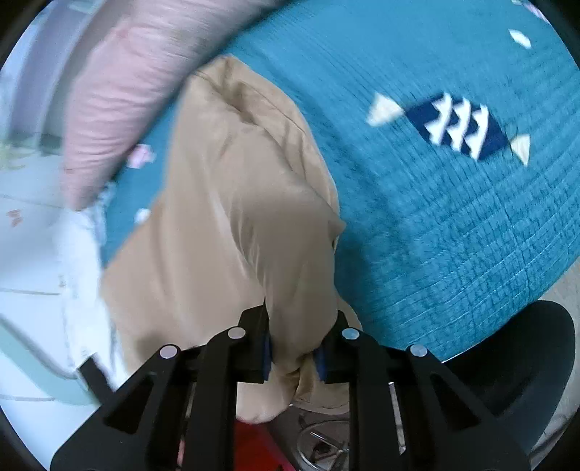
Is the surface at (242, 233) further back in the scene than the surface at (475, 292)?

No.

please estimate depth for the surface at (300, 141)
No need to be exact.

19 centimeters.

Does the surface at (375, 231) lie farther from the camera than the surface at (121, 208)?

No.

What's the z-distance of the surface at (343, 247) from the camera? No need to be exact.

20 centimeters.

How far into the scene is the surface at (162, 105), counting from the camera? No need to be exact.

36 centimeters.

